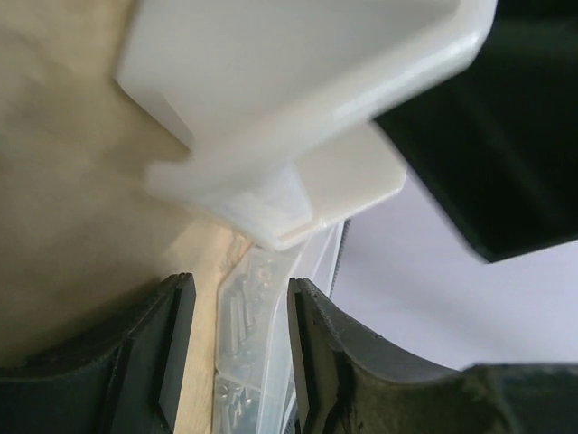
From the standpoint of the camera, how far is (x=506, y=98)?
9.9 cm

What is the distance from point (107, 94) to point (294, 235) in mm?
98

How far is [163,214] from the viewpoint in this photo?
0.436 feet

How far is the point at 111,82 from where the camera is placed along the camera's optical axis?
0.094m

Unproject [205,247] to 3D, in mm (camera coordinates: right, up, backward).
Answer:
(-39, -14, -177)

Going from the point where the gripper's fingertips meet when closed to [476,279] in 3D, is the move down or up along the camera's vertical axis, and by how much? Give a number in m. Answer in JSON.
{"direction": "down", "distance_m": 0.072}

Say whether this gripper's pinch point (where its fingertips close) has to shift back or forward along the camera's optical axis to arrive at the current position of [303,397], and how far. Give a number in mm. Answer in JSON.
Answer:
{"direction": "back", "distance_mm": 43}

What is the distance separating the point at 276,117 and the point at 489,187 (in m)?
0.069

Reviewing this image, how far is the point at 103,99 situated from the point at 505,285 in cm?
65.3

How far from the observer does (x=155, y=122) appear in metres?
0.116

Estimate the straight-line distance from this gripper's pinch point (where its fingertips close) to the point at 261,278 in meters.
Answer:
0.065

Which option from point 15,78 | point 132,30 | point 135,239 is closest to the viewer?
point 15,78

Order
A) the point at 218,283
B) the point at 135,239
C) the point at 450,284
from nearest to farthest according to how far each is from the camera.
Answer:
the point at 135,239
the point at 218,283
the point at 450,284

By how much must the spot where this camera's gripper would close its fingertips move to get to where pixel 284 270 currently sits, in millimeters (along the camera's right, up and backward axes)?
(16, -4, -67)

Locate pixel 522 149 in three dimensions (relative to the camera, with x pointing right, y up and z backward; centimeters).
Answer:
(6.0, 1.7, -10.4)

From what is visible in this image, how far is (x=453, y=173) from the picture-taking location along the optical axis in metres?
0.115

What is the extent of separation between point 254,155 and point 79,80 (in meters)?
0.044

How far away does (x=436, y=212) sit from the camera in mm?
597

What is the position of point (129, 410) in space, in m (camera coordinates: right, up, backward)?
(-0.031, -0.037, -0.072)

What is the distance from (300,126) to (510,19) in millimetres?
56

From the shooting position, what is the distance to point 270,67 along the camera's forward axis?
0.081m

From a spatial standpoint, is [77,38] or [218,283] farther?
[218,283]

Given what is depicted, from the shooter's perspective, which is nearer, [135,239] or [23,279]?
[23,279]

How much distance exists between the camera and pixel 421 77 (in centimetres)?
7.8

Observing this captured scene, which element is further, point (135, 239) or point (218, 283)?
point (218, 283)

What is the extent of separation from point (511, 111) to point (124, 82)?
9.7 cm

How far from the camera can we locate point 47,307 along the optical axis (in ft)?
0.290
